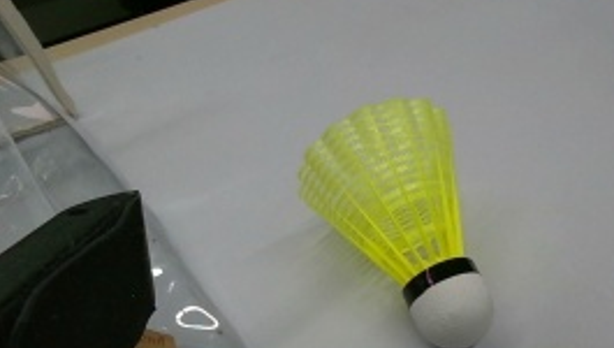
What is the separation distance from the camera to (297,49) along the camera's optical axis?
1.202 ft

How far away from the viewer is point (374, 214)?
0.17 metres

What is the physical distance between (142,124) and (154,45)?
0.391ft

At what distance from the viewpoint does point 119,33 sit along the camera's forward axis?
1.416 ft

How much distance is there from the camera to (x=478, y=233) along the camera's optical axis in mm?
202

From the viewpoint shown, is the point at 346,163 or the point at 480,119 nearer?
the point at 346,163

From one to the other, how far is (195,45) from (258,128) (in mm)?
137

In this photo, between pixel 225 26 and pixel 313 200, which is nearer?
pixel 313 200

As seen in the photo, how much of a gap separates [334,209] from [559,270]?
0.292ft

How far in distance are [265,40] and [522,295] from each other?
0.28 m

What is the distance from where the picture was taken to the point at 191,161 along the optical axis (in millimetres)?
272

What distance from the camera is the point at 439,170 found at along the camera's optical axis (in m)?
0.17

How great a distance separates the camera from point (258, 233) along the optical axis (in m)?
0.22

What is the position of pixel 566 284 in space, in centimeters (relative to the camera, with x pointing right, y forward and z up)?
(9.6, 17.5, -4.1)

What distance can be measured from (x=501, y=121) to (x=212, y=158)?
155mm

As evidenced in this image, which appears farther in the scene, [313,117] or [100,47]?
[100,47]

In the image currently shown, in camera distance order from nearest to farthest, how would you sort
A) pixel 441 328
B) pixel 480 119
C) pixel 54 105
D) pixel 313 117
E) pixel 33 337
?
pixel 33 337 → pixel 441 328 → pixel 480 119 → pixel 313 117 → pixel 54 105

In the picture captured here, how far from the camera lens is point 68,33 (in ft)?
5.03

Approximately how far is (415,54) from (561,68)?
0.09m

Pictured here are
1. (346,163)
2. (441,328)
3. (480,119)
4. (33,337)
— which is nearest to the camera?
(33,337)

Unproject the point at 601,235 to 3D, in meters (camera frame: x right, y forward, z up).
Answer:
(0.119, 0.190, -0.025)

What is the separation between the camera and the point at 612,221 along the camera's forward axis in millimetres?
195

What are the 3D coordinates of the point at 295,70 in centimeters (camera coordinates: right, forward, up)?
(-0.7, 34.1, 6.8)
